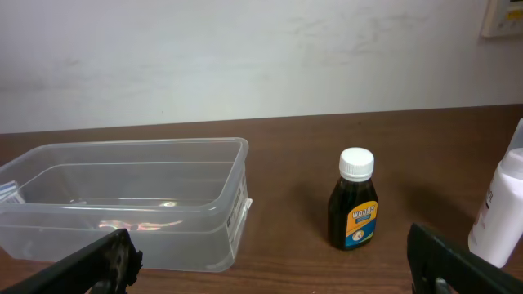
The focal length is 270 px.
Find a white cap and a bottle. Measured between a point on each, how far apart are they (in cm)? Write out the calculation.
White cap: pixel (356, 158), depth ≈ 24.3 cm
Bottle: pixel (353, 201), depth ≈ 25.3 cm
Difference in the image plane ≈ 4.1 cm
Depth difference = 25.3 - 24.3 = 1.0 cm
Straight-line distance = sqrt(difference in the image plane^2 + depth difference^2) = sqrt(4.1^2 + 1.0^2) = 4.2 cm
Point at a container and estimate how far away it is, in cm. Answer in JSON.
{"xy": [160, 188], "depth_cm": 39.0}
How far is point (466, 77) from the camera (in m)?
0.538
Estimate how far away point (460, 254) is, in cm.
6.8
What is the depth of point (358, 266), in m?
0.271
